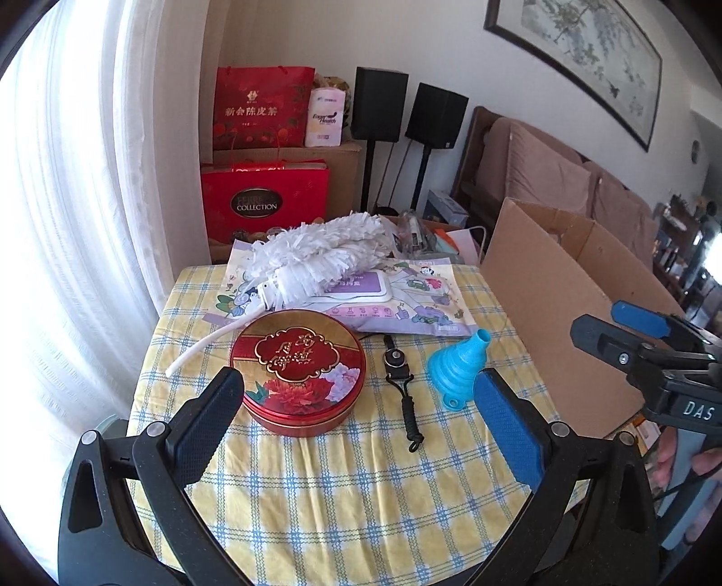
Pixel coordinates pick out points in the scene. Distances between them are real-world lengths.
d(the point at (250, 455), the point at (446, 408))	7.1 in
z offset the point at (255, 125) from the point at (475, 306)	5.6 in
the point at (540, 170)–the point at (364, 173) distance	26.2 in
depth reading for the point at (446, 408)	9.4 in
shallower of the point at (502, 441) and the point at (250, 455)	the point at (502, 441)
the point at (364, 173) observed depth	33.4 in
the point at (540, 170) depth estimate	31.7 in
